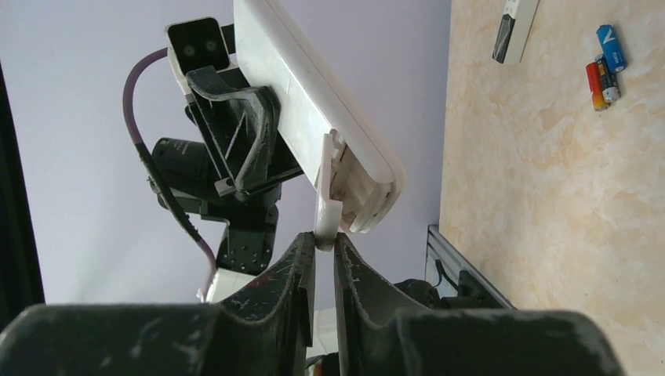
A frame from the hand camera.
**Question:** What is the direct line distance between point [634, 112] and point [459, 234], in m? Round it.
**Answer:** Around 0.38m.

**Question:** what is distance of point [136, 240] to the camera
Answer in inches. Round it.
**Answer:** Around 31in.

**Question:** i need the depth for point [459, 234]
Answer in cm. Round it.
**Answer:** Around 62cm.

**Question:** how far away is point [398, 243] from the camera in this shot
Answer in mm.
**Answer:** Around 803mm.

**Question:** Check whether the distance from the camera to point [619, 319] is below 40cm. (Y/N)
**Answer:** Y.

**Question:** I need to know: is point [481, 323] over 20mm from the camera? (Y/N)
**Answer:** Y.

